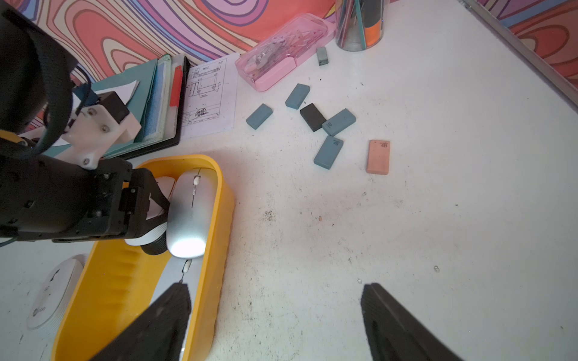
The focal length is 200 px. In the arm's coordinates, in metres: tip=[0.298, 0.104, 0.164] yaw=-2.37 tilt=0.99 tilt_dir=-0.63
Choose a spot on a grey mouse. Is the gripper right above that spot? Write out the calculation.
Grey mouse: pixel (189, 216)
Going straight down, the gripper lands at: (313, 298)
Error right in the picture ≈ -0.138 m
Error up in the picture ≈ 0.079 m
Picture right, in the arm's axes = (cos(yaw), sin(yaw)) = (cos(-2.37), sin(-2.37)) = (-0.717, -0.697)
Picture up, in the arm's axes = (-sin(yaw), cos(yaw)) = (0.697, -0.717)
Move = error right × picture right + error up × picture up = -0.138 × (-0.717, -0.697) + 0.079 × (0.697, -0.717) = (0.154, 0.040) m
Target = tip + move = (0.298, 0.104) + (0.154, 0.040) = (0.452, 0.144) m
Distance to move = √(0.154² + 0.040²) = 0.159 m
Lined up (within 0.02 m)? 0.159 ≥ 0.02, so no
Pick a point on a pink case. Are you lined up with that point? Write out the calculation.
Pink case: pixel (280, 53)
Going straight down, the gripper lands at: (313, 298)
Error right in the picture ≈ -0.037 m
Error up in the picture ≈ 0.409 m
Picture right, in the arm's axes = (cos(yaw), sin(yaw)) = (cos(-2.37), sin(-2.37)) = (-0.717, -0.697)
Picture up, in the arm's axes = (-sin(yaw), cos(yaw)) = (0.697, -0.717)
Move = error right × picture right + error up × picture up = -0.037 × (-0.717, -0.697) + 0.409 × (0.697, -0.717) = (0.312, -0.267) m
Target = tip + move = (0.298, 0.104) + (0.312, -0.267) = (0.610, -0.163) m
Distance to move = √(0.312² + (-0.267)²) = 0.411 m
Lined up (within 0.02 m)? 0.411 ≥ 0.02, so no
